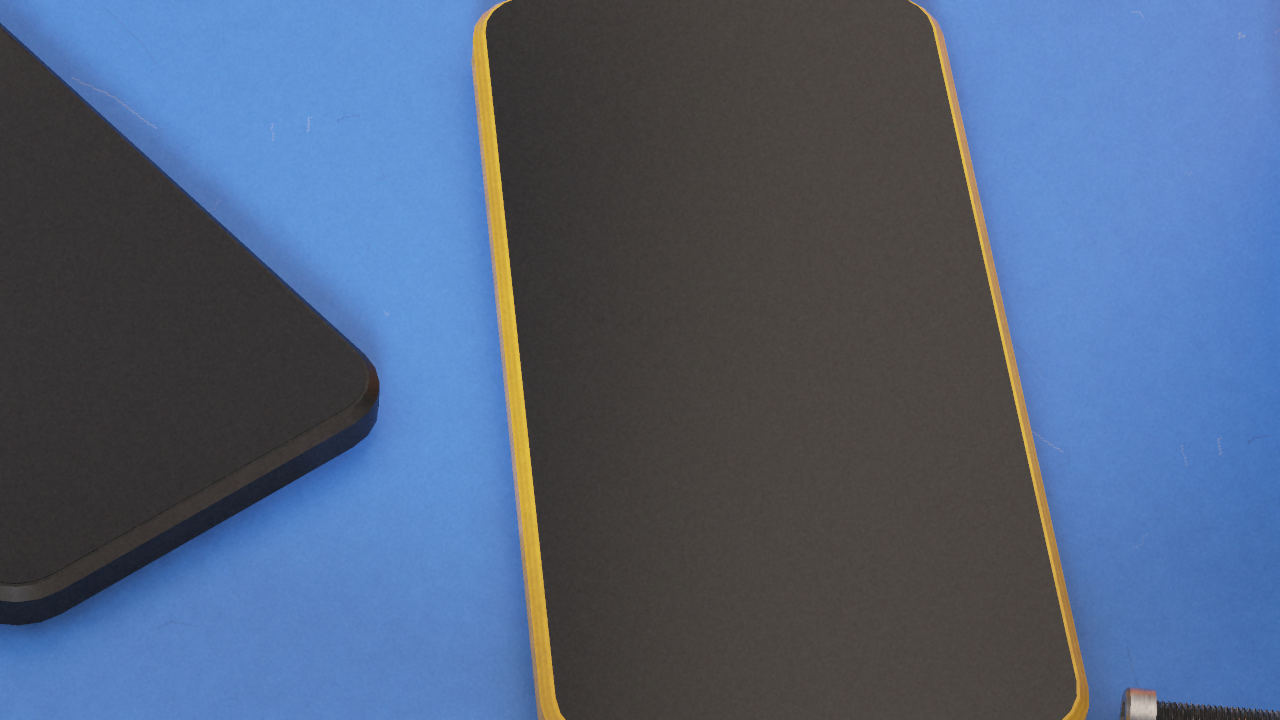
lens-to-spot at (283, 617) distance: 579 millimetres
distance camera to the spot at (1123, 82): 672 millimetres
the spot at (219, 219)–the spot at (701, 713) distance: 126 millimetres
the spot at (521, 36) depth (from camera): 657 millimetres
sensor-to-spot at (701, 713) distance: 562 millimetres
the spot at (132, 669) depth from viewpoint: 571 millimetres
the spot at (746, 467) camera distance: 595 millimetres
the spot at (219, 219) distance from lens: 635 millimetres
